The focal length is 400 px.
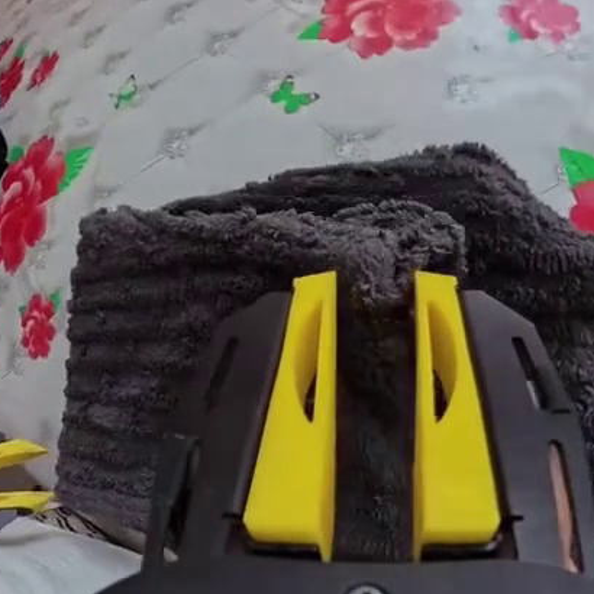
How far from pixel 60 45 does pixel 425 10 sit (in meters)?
0.671

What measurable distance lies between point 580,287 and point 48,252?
59.0cm

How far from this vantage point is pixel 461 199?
0.248 m

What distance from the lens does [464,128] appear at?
32.3 cm

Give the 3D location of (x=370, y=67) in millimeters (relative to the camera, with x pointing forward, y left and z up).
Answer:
(367, -69, 233)

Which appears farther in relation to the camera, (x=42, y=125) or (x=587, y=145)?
(x=42, y=125)

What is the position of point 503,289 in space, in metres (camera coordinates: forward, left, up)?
(0.239, -0.133, 0.005)

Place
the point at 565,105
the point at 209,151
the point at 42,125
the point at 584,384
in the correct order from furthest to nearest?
the point at 42,125, the point at 209,151, the point at 565,105, the point at 584,384

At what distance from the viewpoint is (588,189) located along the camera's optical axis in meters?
0.275

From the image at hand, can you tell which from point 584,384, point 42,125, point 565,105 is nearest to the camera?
point 584,384

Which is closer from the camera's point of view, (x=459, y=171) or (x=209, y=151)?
(x=459, y=171)

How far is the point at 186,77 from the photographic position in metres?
0.457

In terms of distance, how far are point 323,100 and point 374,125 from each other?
6.3cm

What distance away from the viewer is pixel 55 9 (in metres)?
0.681

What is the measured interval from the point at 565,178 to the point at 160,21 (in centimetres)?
58.0

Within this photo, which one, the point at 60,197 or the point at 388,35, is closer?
the point at 388,35

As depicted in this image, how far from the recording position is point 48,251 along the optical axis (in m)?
0.496

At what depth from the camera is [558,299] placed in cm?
22.6

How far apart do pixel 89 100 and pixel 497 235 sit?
1.935 feet

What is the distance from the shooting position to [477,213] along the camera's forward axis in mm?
241

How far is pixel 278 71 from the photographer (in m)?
0.406

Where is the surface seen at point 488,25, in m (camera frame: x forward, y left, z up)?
(0.328, -0.189, 0.280)

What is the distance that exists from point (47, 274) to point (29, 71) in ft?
1.609
